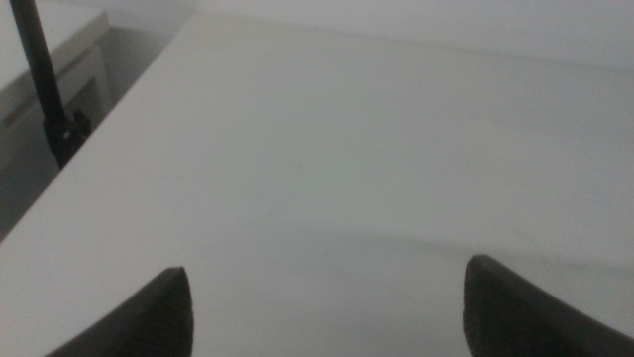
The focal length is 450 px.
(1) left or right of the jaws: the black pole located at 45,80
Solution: Left
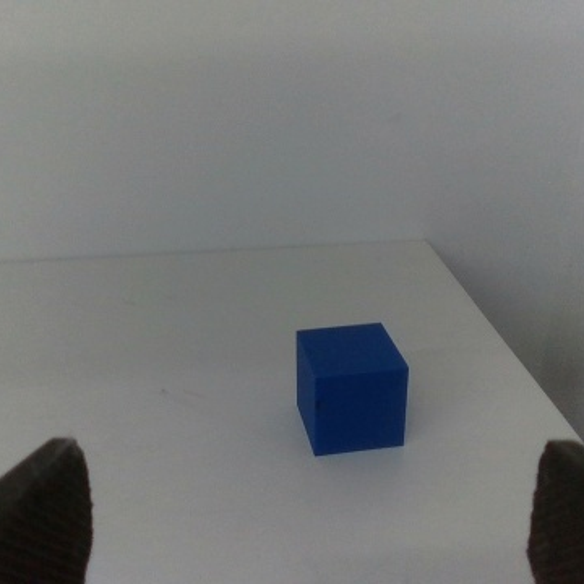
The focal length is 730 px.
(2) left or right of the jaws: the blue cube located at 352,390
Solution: Right
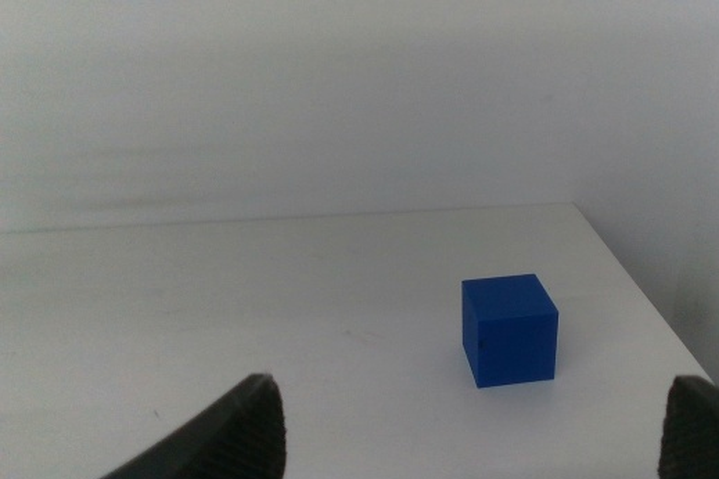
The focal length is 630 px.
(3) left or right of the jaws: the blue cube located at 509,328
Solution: Right
